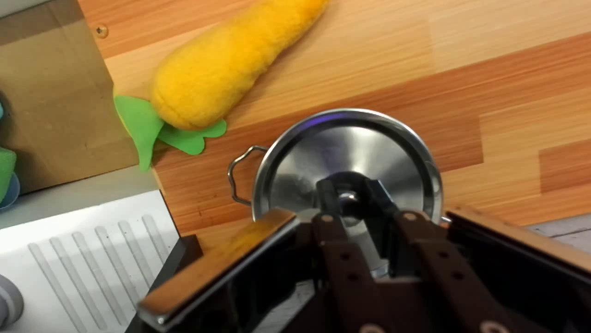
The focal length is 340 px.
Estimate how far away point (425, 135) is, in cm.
20.6
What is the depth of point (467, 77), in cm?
19.4
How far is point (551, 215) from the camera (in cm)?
21.8
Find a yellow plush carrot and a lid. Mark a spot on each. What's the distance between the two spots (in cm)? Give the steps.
Yellow plush carrot: pixel (208, 73), depth ≈ 16.8 cm
Lid: pixel (356, 140), depth ≈ 17.5 cm
Difference in the image plane ≈ 8.1 cm
Depth difference = 17.5 - 16.8 = 0.7 cm
Straight-line distance = sqrt(difference in the image plane^2 + depth difference^2) = sqrt(8.1^2 + 0.7^2) = 8.1 cm
